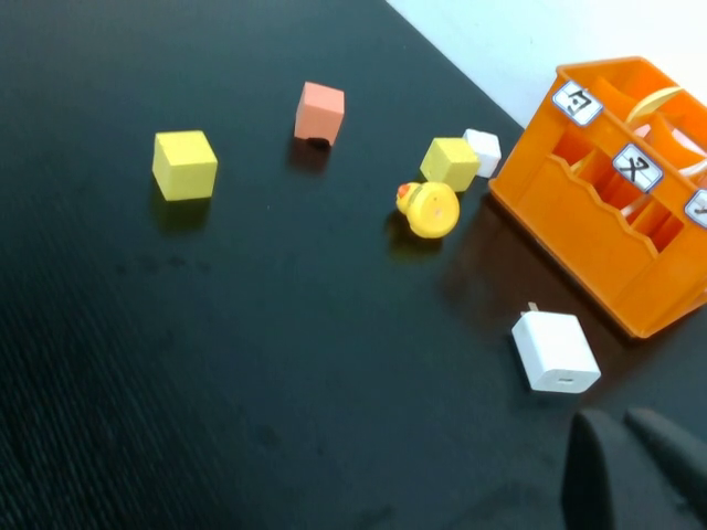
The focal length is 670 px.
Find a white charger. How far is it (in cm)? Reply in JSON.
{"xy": [550, 341], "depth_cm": 49.2}
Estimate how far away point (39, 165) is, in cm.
47.8
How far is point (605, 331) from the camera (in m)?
0.565
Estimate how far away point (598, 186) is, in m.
0.579
